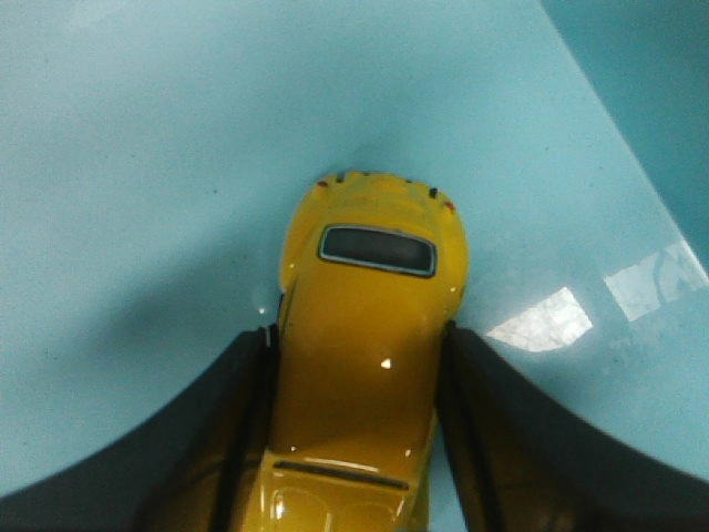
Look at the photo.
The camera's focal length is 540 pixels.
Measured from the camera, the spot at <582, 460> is 0.070 m away.
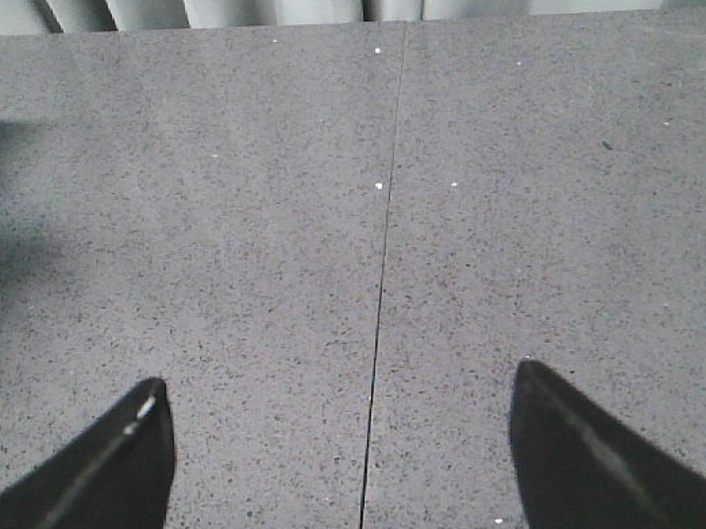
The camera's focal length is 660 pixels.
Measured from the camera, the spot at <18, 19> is 0.705 m away.
